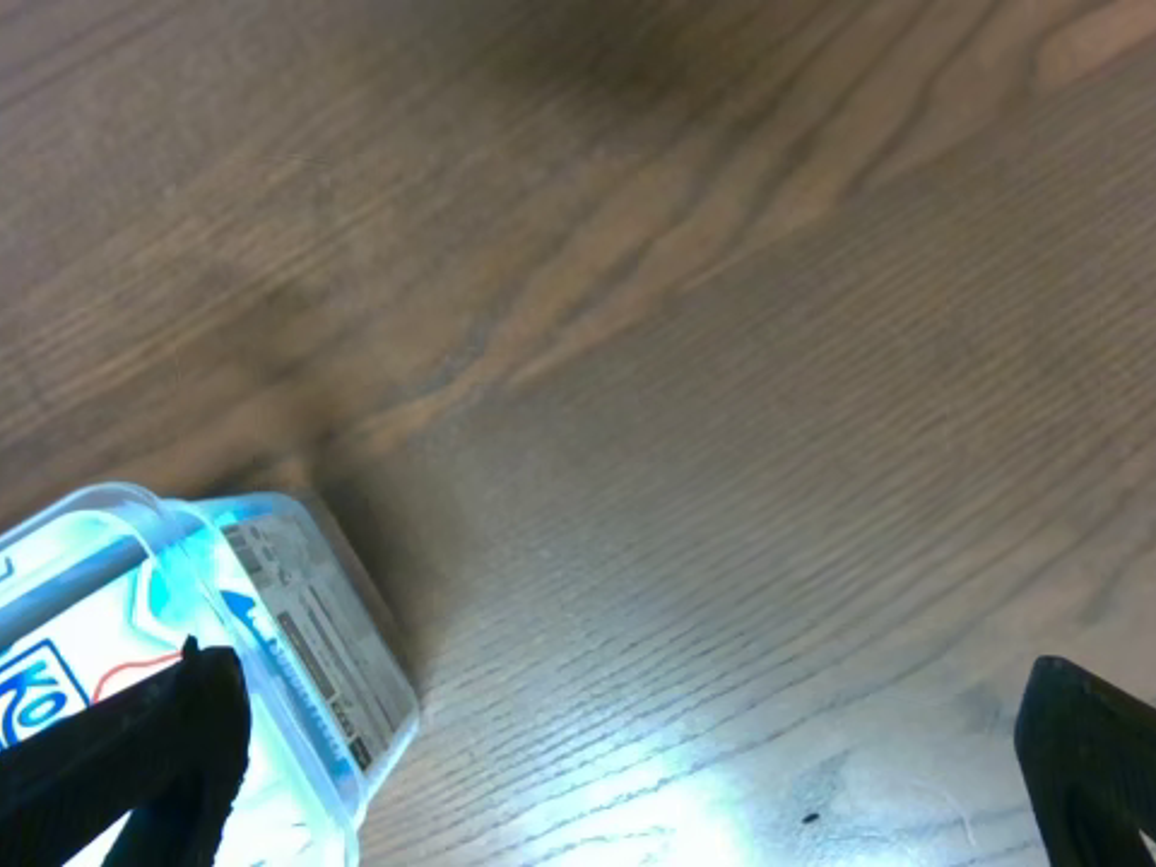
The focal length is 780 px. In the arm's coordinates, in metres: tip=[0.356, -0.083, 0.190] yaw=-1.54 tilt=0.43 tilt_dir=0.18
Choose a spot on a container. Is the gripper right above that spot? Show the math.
Container: pixel (63, 612)
Spot straight below the gripper: (668, 524)
Error right in the image: about -0.217 m
Error up in the image: about -0.033 m
Image right, in the arm's axes = (cos(yaw), sin(yaw)) = (cos(-1.54), sin(-1.54)) = (0.031, -1.000)
Image up, in the arm's axes = (-sin(yaw), cos(yaw)) = (1.000, 0.031)
Move = error right * image right + error up * image up = -0.217 * (0.031, -1.000) + (-0.033) * (1.000, 0.031) = (-0.040, 0.216) m
New position = tip + move = (0.356, -0.083) + (-0.040, 0.216) = (0.316, 0.133) m
Length of the move = sqrt((-0.040)^2 + 0.216^2) = 0.220 m
Lined up (within 0.02 m)? 0.220 >= 0.02, so no
